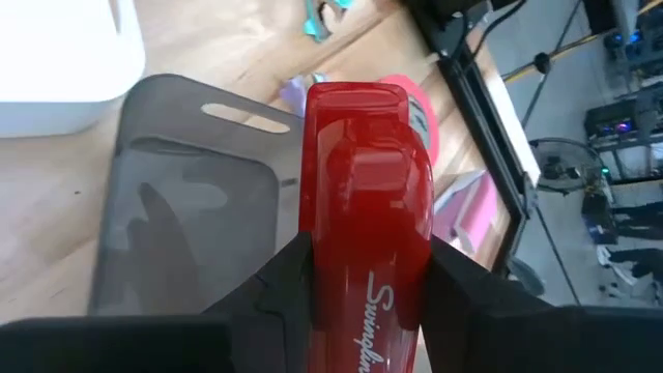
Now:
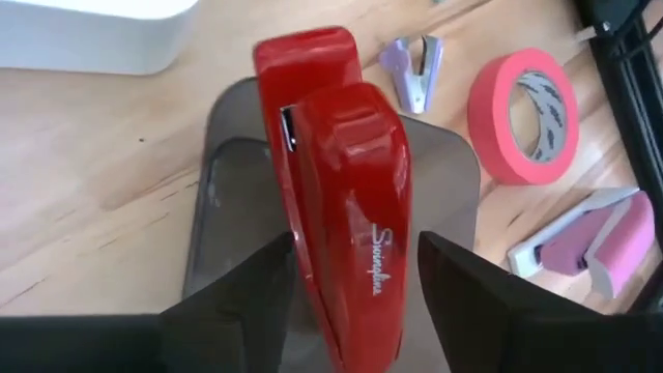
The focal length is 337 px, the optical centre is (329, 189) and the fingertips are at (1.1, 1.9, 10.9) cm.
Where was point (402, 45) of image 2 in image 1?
[297, 82]
